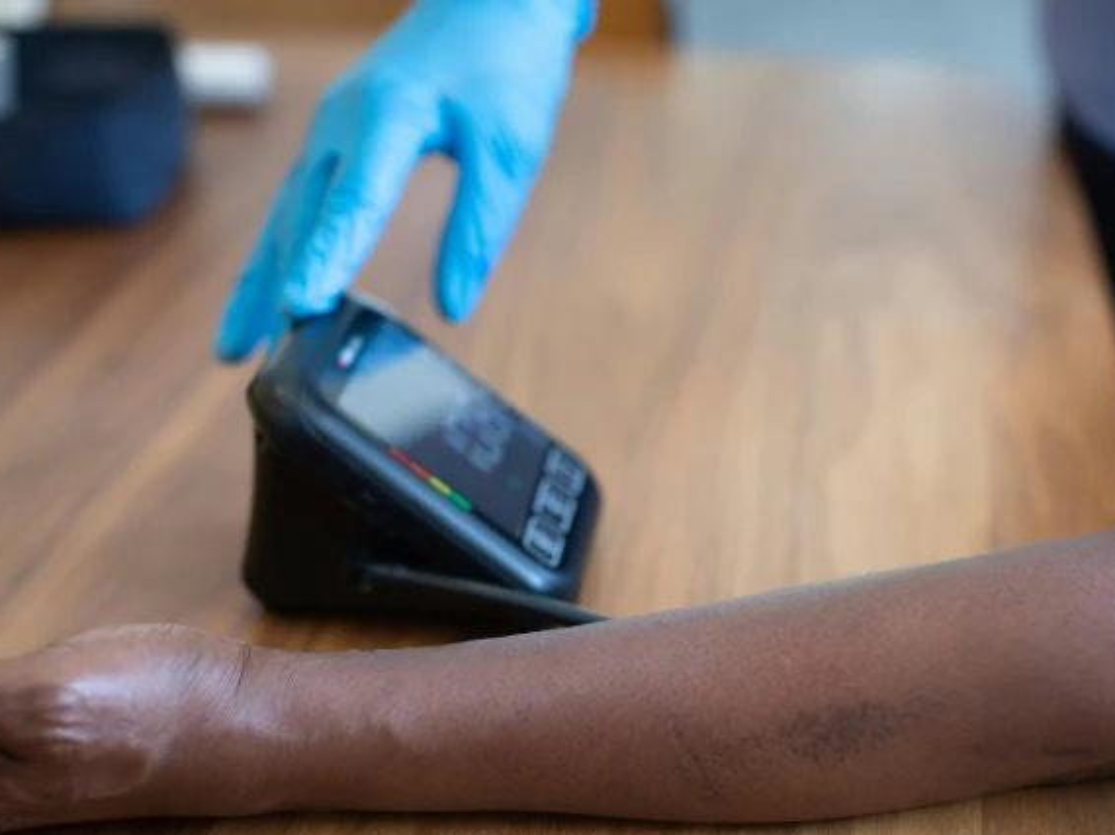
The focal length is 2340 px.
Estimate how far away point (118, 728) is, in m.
0.633
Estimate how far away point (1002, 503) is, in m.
0.794
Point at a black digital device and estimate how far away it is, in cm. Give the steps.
Location: (405, 483)
Endpoints: (249, 390), (593, 616)
Apparent span = √((593 − 249)² + (616 − 390)²) = 412 px
Real span ≈ 12.7 cm
Distance = focal length × real span / apparent span = 2340 × 12.7 / 412 = 72.1 cm
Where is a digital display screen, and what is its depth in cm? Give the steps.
Location: (443, 425)
Endpoints: (347, 345), (531, 501)
Apparent span = √((531 − 347)² + (501 − 345)²) = 241 px
Real span ≈ 7.7 cm
Distance = focal length × real span / apparent span = 2340 × 7.7 / 241 = 74.8 cm
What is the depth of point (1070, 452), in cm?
82.2
